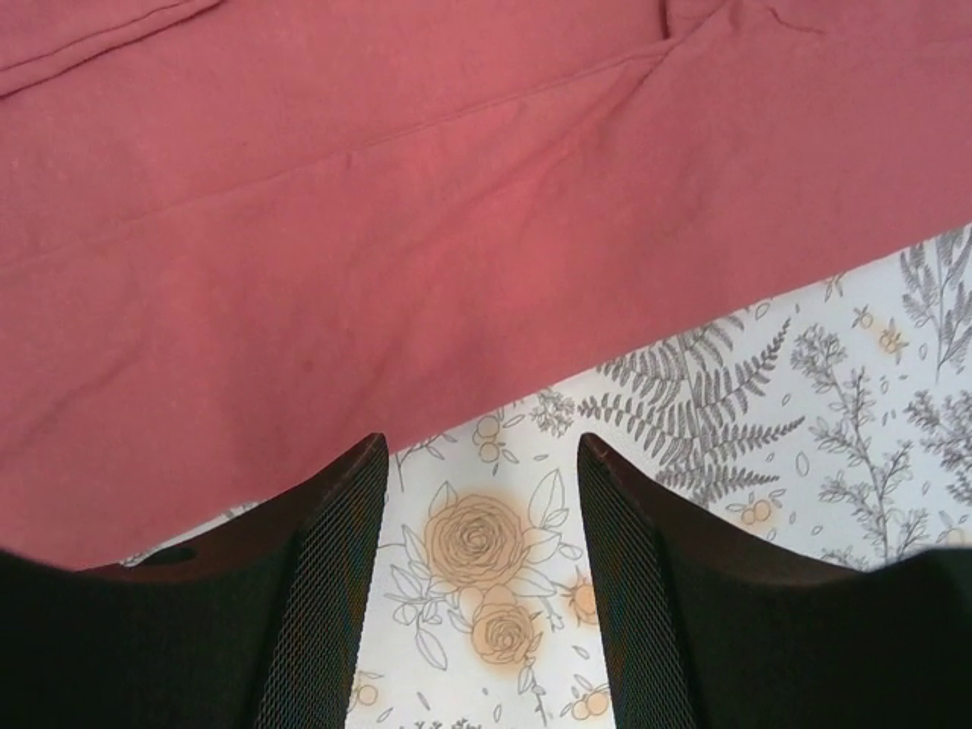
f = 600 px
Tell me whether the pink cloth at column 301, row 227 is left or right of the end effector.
left
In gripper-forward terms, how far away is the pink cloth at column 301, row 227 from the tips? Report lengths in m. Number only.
0.111
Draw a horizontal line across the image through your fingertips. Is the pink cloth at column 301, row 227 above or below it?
above
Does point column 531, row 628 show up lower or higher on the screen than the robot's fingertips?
lower
